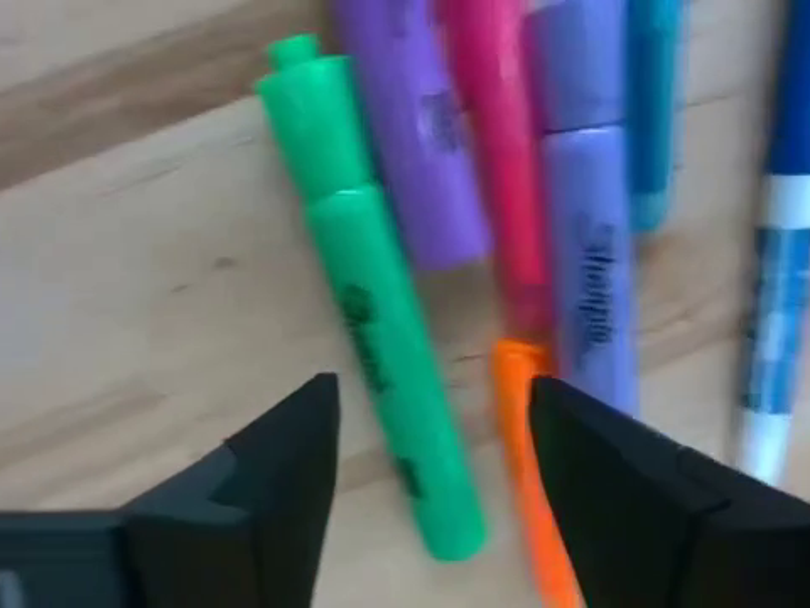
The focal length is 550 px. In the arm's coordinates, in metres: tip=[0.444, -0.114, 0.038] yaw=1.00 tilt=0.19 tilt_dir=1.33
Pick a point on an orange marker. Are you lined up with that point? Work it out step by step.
Orange marker: at (522, 360)
Going straight down, the gripper lands at: (430, 380)
Offset right in the picture ≈ 0.025 m
Offset up in the picture ≈ 0.000 m
Picture right, in the arm's axes = (cos(yaw), sin(yaw)) = (cos(1.00), sin(1.00)) = (0.540, 0.841)
Picture up, in the arm's axes = (-sin(yaw), cos(yaw)) = (-0.841, 0.540)
Move = offset right × picture right + offset up × picture up = 0.025 × (0.540, 0.841) + 0.000 × (-0.841, 0.540) = (0.014, 0.021) m
New position = tip + move = (0.444, -0.114) + (0.014, 0.021) = (0.458, -0.093) m
Distance to move = √(0.014² + 0.021²) = 0.025 m
Lined up (within 0.02 m)? 0.025 ≥ 0.02, so no
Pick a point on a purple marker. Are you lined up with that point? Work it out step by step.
Purple marker: at (436, 247)
Going straight down, the gripper lands at: (430, 380)
Offset right in the picture ≈ 0.001 m
Offset up in the picture ≈ 0.030 m
Picture right, in the arm's axes = (cos(yaw), sin(yaw)) = (cos(1.00), sin(1.00)) = (0.540, 0.841)
Picture up, in the arm's axes = (-sin(yaw), cos(yaw)) = (-0.841, 0.540)
Move = offset right × picture right + offset up × picture up = 0.001 × (0.540, 0.841) + 0.030 × (-0.841, 0.540) = (-0.025, 0.017) m
New position = tip + move = (0.444, -0.114) + (-0.025, 0.017) = (0.419, -0.097) m
Distance to move = √((-0.025)² + 0.017²) = 0.030 m
Lined up (within 0.02 m)? 0.030 ≥ 0.02, so no
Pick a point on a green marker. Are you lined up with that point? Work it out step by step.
Green marker: at (306, 92)
Going straight down, the gripper lands at: (430, 380)
Offset right in the picture ≈ -0.024 m
Offset up in the picture ≈ 0.060 m
Picture right, in the arm's axes = (cos(yaw), sin(yaw)) = (cos(1.00), sin(1.00)) = (0.540, 0.841)
Picture up, in the arm's axes = (-sin(yaw), cos(yaw)) = (-0.841, 0.540)
Move = offset right × picture right + offset up × picture up = -0.024 × (0.540, 0.841) + 0.060 × (-0.841, 0.540) = (-0.063, 0.012) m
New position = tip + move = (0.444, -0.114) + (-0.063, 0.012) = (0.381, -0.102) m
Distance to move = √((-0.063)² + 0.012²) = 0.064 m
Lined up (within 0.02 m)? 0.064 ≥ 0.02, so no
